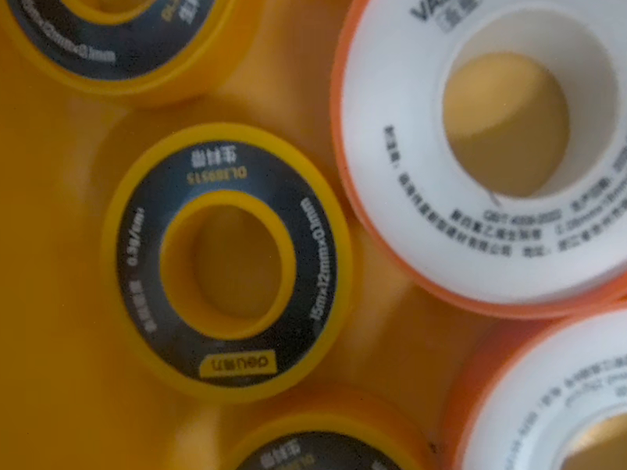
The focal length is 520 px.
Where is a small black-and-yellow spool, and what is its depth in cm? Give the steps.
Pixel: (218, 169)
Endpoints: (112, 277), (352, 246)
Apparent size = √((352 - 112)² + (277 - 246)²) = 242 px
Actual size ≈ 5.1 cm
Distance = focal length · actual size / apparent size = 520 · 5.1 / 242 = 11.0 cm
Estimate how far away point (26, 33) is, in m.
0.107
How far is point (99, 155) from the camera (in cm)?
12.4
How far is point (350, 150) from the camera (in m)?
0.097
